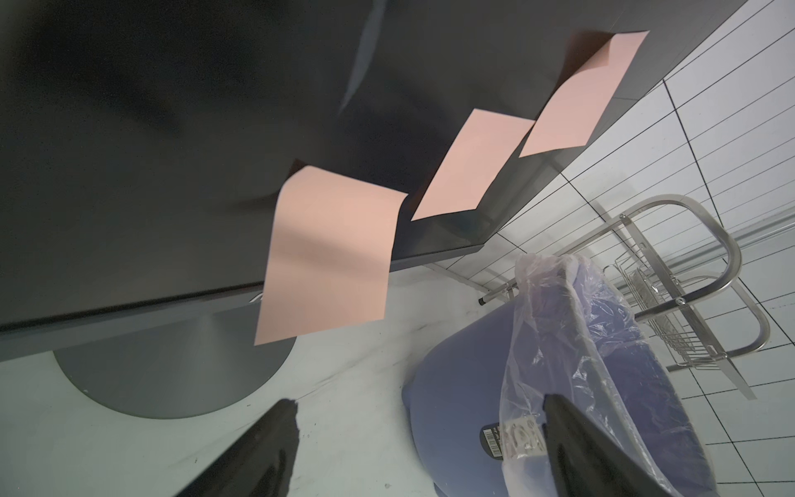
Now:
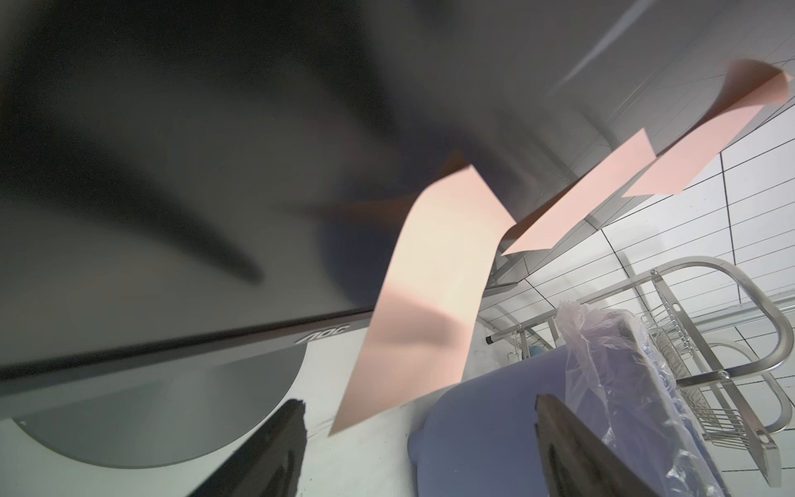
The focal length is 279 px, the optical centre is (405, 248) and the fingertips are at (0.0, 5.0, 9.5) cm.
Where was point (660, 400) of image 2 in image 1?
[574, 321]
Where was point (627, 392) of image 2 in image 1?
[552, 320]
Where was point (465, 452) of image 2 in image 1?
[442, 391]
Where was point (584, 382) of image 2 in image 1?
[522, 317]
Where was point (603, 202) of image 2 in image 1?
[503, 163]
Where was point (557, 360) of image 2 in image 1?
[512, 304]
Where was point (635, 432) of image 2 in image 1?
[557, 350]
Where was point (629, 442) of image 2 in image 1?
[552, 359]
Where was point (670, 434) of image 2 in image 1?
[578, 346]
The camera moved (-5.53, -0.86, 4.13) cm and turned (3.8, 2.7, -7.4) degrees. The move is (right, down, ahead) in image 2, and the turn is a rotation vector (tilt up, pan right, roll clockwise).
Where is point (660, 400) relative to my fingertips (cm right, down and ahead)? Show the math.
In image 1: (574, 321)
Lens distortion: small
Corrected for the turn = (574, 321) rotated by (-3.8, -2.7, 7.4) degrees = (548, 359)
Parallax in x = 548 - 660 = -112 px
Pixels from centre = 548 - 405 = 143 px
Depth = (focal length * move right - pixels from centre * move ahead) / parallax = (279 * (-5.53) - 143 * 4.13) / (-112) = (-1542.87 - 590.59) / (-112) = -2133.46 / (-112) = 19.0 cm
Right of the camera: about 17.4 cm
Down from the camera: about 9.8 cm
From the fingertips = (right, down, depth) - fingertips = (17.4, 9.8, 19.0) - (0.0, 5.0, 9.5) = (17.4, 4.8, 9.5) cm
Would closing now pinch that exact spot? no
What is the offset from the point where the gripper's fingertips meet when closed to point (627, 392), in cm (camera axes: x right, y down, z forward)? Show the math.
In image 1: (552, 320)
Lens distortion: small
Corrected for the turn = (552, 320) rotated by (-3.8, -2.7, 7.4) degrees = (527, 356)
Parallax in x = 527 - 627 = -100 px
Pixels from centre = 527 - 405 = 122 px
Depth = (focal length * move right - pixels from centre * move ahead) / parallax = (279 * (-5.53) - 122 * 4.13) / (-100) = (-1542.87 - 503.86) / (-100) = -2046.73 / (-100) = 20.5 cm
Right of the camera: about 16.3 cm
Down from the camera: about 9.9 cm
From the fingertips = (right, down, depth) - fingertips = (16.3, 9.9, 20.5) - (0.0, 5.0, 9.5) = (16.3, 4.9, 11.0) cm
Would closing now pinch that exact spot? no
